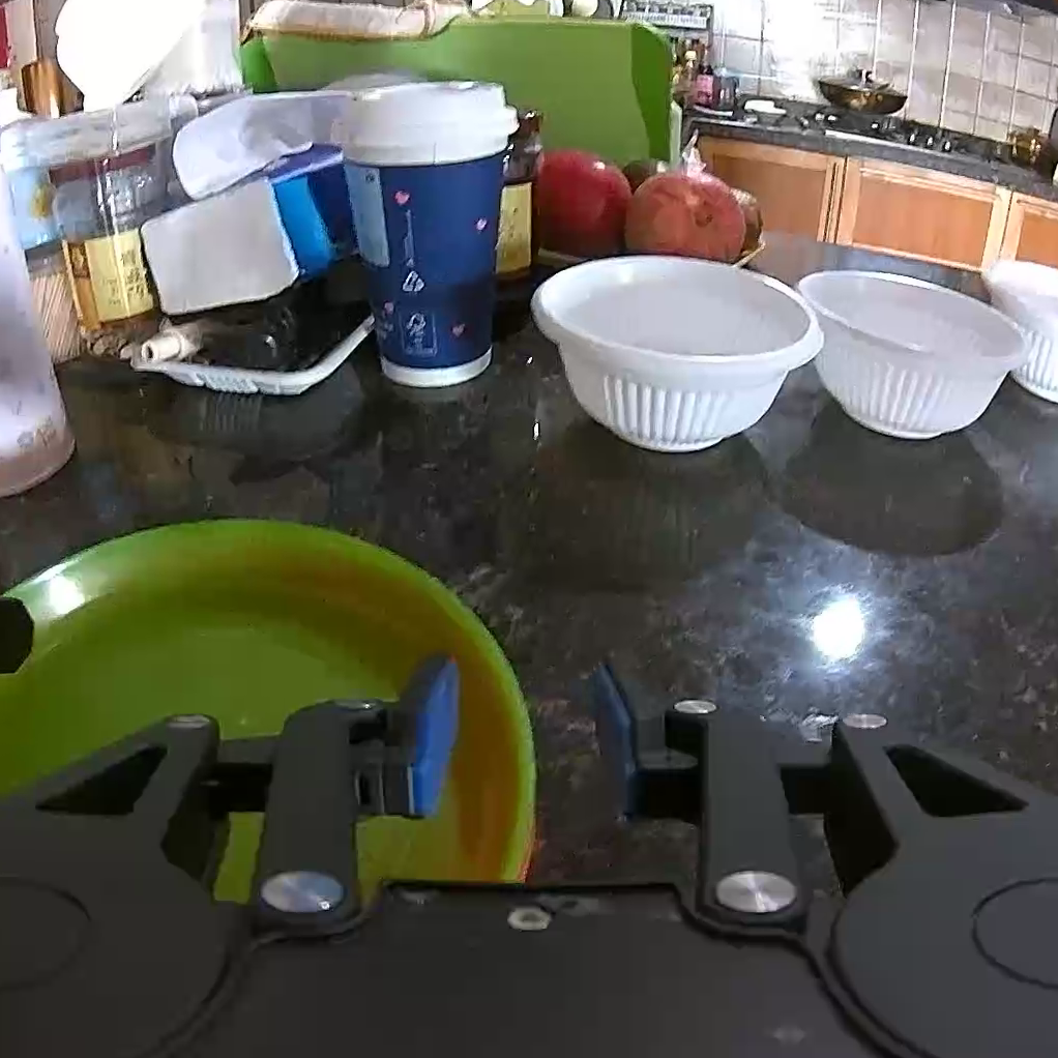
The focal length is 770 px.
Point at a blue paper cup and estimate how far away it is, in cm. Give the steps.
Pixel: (429, 228)
Edges: (357, 234), (498, 234)
Apparent size = 498 - 357 = 141 px
Physical size ≈ 6.9 cm
Distance from the camera = focal length * physical size / apparent size = 770 * 6.9 / 141 = 37.7 cm
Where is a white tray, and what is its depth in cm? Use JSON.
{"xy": [243, 379], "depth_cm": 37.0}
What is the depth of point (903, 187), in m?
2.228
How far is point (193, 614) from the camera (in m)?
0.240
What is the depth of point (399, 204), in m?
0.338
